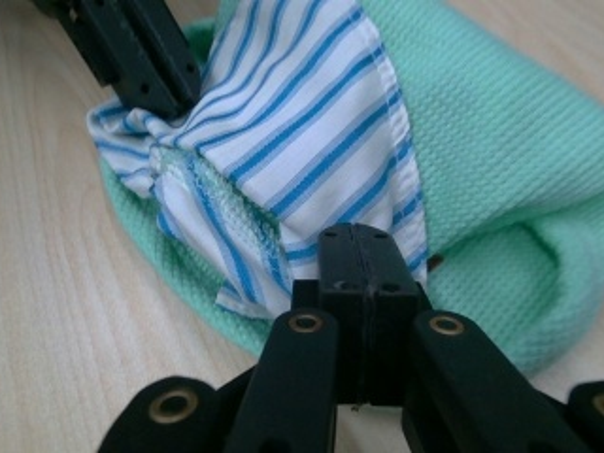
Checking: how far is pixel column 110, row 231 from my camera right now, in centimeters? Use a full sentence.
From the lens, pixel column 110, row 231 is about 14.4cm away.
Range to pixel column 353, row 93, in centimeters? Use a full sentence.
In this image, the depth of pixel column 353, row 93 is roughly 10.5cm.
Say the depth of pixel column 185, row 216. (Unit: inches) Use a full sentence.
Seen from the camera, pixel column 185, row 216 lies at a depth of 3.7in.
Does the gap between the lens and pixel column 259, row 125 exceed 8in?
no
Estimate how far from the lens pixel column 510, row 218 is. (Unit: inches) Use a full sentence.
In this image, the depth of pixel column 510, row 218 is roughly 4.3in.
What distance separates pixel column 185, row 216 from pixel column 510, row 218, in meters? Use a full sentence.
Going straight from pixel column 185, row 216 to pixel column 510, row 218 covers 0.084m.
